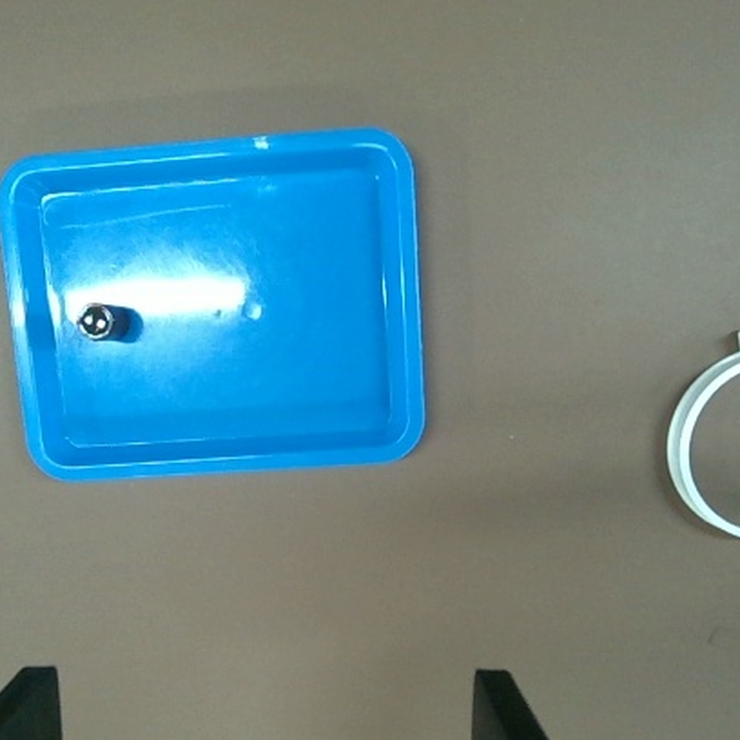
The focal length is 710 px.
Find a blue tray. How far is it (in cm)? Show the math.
Location: (251, 263)
Opposite edges: (10, 319), (418, 292)
Apparent size = sqrt((418 - 10)^2 + (319 - 292)^2) = 409 px
Physical size ≈ 33.2 cm
Distance from the camera = focal length * physical size / apparent size = 710 * 33.2 / 409 = 57.6 cm
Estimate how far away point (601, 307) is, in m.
0.585
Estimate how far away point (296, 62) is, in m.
0.563
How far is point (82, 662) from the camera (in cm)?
64.5
